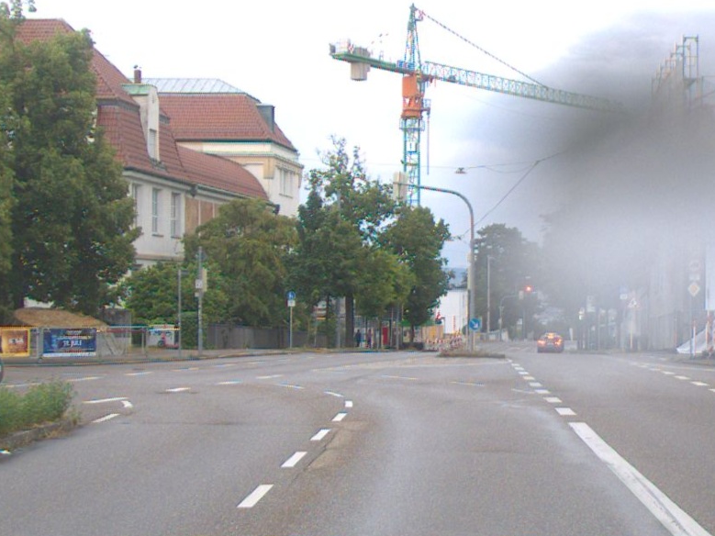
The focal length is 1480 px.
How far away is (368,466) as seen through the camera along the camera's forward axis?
1456 centimetres

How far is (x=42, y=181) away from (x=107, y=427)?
40640 mm

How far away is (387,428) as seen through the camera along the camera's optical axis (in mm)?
19140

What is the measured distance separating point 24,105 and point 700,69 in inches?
1326

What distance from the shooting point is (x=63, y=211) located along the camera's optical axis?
5953 cm

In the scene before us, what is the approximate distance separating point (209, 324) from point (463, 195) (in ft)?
54.9

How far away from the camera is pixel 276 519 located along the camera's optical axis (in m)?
10.7

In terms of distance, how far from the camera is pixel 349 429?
62.4 ft

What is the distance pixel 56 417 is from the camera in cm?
1932

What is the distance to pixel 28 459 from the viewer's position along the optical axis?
15.9 metres

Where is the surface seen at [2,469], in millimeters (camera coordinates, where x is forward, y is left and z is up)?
(14801, 3435, -1873)

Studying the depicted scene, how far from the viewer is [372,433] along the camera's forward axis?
18.2 meters

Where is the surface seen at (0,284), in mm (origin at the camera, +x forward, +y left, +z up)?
(59977, 13946, -617)

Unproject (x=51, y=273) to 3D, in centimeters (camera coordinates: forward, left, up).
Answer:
(5975, 1194, -24)

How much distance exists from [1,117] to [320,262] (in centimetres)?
2749

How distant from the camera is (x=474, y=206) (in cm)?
5439

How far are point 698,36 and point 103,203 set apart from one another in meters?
31.3
